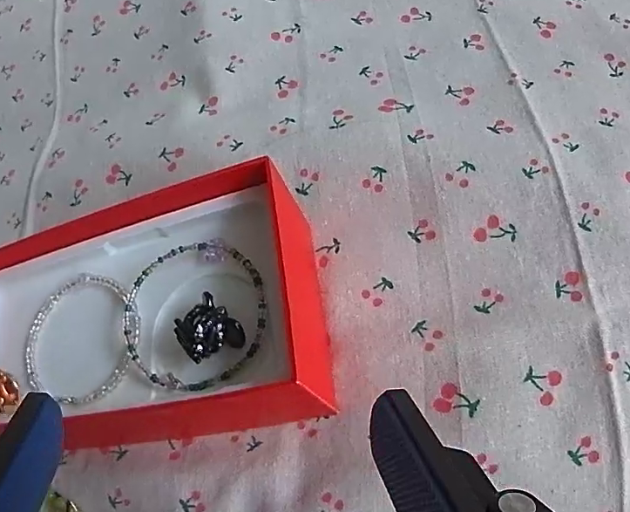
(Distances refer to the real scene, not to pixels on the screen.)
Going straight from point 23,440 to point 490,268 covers 0.190 metres.
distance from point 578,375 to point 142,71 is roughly 0.310 metres
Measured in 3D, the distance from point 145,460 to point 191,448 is 0.024 metres.
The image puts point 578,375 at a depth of 0.189 metres.
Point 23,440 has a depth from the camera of 0.083 metres.
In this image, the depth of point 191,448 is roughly 0.219 metres.
